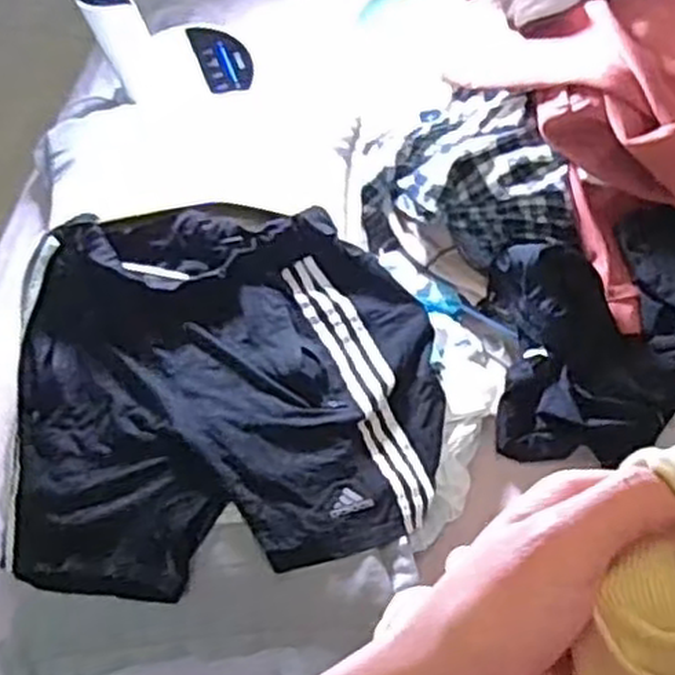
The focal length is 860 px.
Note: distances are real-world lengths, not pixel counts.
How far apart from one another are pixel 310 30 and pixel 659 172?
57.4cm

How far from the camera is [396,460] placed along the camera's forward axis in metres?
0.927

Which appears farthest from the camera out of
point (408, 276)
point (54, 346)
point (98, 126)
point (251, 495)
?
point (98, 126)

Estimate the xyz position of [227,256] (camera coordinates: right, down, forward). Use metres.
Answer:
(-0.114, -0.085, 0.979)

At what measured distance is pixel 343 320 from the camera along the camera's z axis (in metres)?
0.979

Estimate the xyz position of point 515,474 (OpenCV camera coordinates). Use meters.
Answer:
(0.212, 0.163, 1.001)

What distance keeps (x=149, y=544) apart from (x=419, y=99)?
606 mm

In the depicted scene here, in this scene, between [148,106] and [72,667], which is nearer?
[72,667]

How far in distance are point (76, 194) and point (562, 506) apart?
3.304 feet

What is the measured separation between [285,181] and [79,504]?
0.458 meters

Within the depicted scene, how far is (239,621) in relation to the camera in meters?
0.870

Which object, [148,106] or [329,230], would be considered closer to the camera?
[329,230]

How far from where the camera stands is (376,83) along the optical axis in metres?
1.140

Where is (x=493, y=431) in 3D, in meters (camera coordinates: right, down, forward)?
(0.184, 0.111, 0.999)

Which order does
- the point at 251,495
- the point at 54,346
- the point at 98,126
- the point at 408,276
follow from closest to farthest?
the point at 251,495, the point at 54,346, the point at 408,276, the point at 98,126

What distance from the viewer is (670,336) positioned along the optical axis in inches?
37.63

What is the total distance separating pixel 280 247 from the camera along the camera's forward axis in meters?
0.971

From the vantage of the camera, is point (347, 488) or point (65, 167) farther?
point (65, 167)

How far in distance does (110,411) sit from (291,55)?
1.937ft

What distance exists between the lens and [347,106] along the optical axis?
45.01 inches

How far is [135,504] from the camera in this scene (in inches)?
35.05

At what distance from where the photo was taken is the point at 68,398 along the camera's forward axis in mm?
936

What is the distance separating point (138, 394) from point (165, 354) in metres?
0.049
